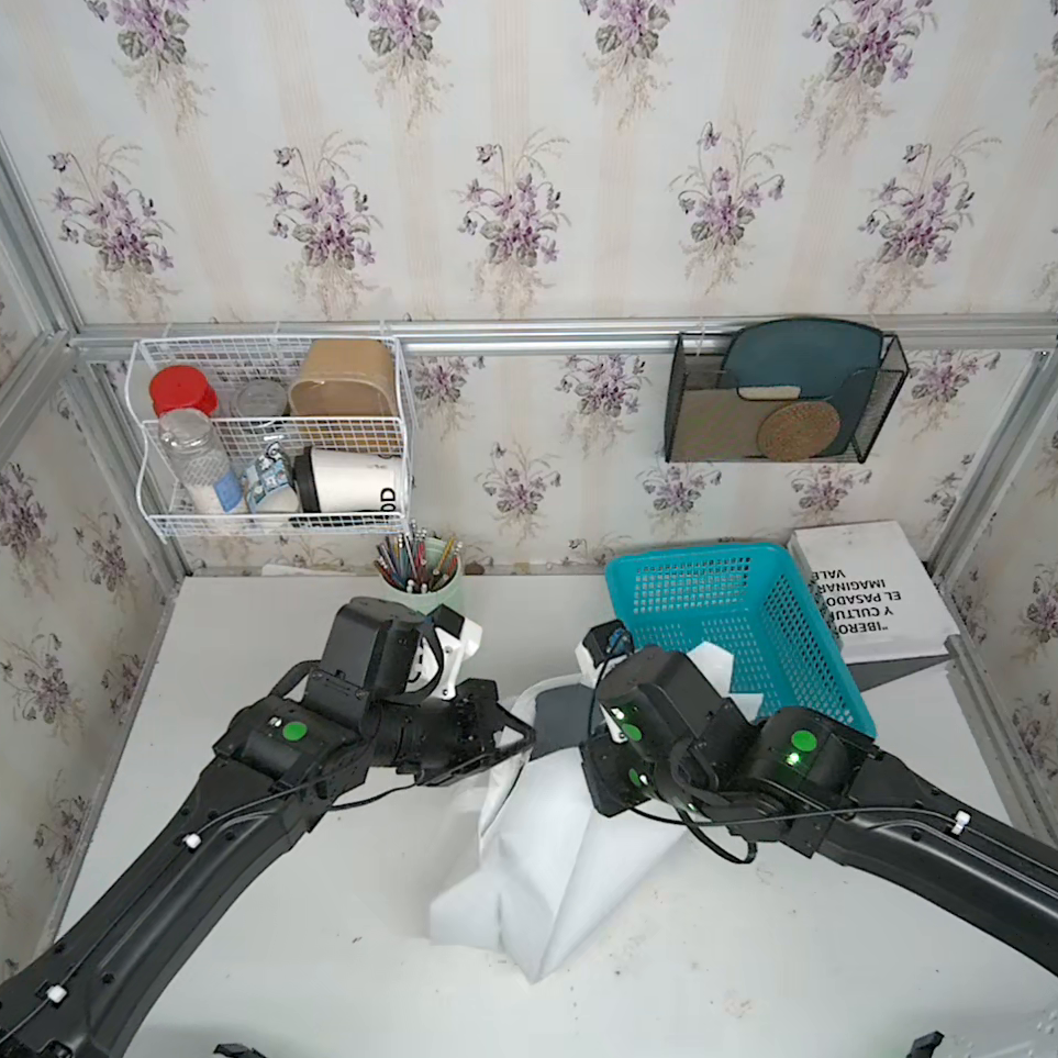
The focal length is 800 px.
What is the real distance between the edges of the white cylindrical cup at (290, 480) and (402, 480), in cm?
12.8
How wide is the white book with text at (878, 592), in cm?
16.8
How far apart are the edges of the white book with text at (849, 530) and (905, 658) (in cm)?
20.6
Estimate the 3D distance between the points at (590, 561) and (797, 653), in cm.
35.4
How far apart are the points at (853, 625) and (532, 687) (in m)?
0.527
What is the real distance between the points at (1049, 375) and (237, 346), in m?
0.989
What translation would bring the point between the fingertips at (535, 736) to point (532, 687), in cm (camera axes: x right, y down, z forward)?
-0.3, -4.4, 1.6
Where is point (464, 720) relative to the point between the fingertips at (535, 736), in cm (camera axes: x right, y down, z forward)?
-5.8, -2.3, -8.0
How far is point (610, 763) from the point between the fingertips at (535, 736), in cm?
10.7
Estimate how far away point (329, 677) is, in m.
0.566
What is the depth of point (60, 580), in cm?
97.8
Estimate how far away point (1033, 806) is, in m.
1.016
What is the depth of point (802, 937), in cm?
86.8
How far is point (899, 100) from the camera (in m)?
0.810
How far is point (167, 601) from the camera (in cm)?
124.2
